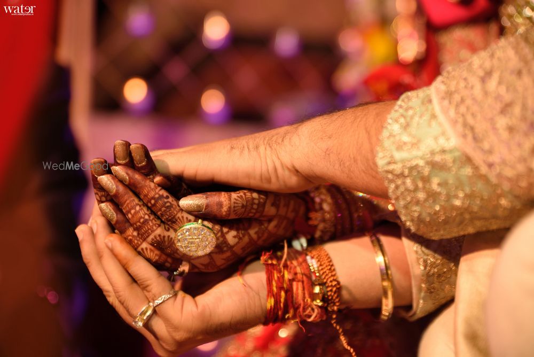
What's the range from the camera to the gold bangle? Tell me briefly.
Estimated at 47 cm.

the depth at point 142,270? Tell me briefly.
I'd say 44 cm.

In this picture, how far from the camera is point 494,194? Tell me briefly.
36 cm from the camera.

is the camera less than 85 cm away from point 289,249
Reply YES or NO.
YES

